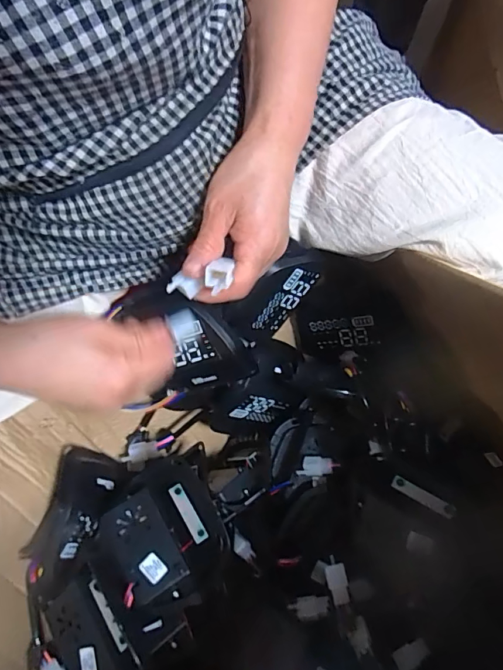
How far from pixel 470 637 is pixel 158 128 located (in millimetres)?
445

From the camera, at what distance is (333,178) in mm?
373

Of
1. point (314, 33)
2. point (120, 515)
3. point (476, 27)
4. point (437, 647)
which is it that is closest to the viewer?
point (314, 33)

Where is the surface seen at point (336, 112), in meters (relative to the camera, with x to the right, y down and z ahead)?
(0.070, -0.182, 0.363)

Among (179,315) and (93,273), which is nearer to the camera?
(179,315)

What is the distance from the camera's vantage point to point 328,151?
36.9 centimetres

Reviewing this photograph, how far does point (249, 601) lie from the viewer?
43.6 cm

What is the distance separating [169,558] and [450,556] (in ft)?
0.788

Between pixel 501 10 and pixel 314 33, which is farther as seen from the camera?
pixel 501 10

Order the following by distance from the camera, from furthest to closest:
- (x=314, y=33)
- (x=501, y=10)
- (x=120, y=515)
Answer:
(x=501, y=10) → (x=120, y=515) → (x=314, y=33)

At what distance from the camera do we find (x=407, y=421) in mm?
412

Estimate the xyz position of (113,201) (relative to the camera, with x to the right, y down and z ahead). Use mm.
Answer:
(-99, -97, 334)

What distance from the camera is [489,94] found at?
566 millimetres

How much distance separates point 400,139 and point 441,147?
0.104 ft

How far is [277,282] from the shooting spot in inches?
16.22

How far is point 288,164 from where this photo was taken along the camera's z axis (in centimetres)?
33.3

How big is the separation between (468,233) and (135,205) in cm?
24.9

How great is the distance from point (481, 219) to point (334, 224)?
0.385 feet

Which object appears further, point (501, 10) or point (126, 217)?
point (501, 10)

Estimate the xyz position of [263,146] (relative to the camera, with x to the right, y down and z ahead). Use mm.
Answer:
(9, -134, 320)

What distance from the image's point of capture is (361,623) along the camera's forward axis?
372 millimetres

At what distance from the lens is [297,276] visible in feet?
1.358

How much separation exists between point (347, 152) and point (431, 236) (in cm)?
9.9
